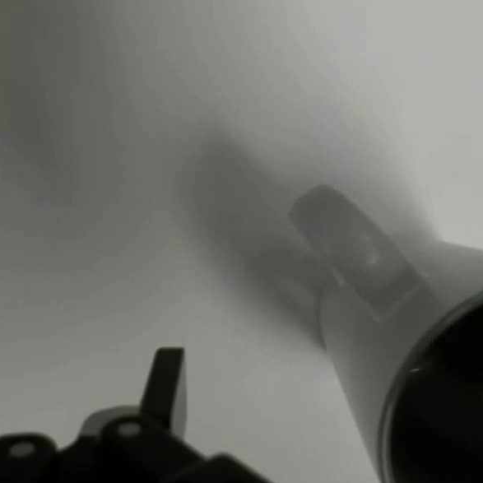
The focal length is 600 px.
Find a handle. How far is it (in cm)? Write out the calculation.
Pixel: (353, 245)
Opposite edges: (330, 268), (379, 228)
Size in the image = √((379 − 330)² + (268 − 228)²) = 63 px
True size ≈ 2.7 cm
Depth = focal length × true size ÷ size in the image = 600 × 2.7 ÷ 63 = 25.7 cm
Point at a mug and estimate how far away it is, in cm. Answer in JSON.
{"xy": [437, 307], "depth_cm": 15.8}
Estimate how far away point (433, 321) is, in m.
0.153
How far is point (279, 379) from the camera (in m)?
0.278
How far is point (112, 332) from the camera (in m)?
0.268
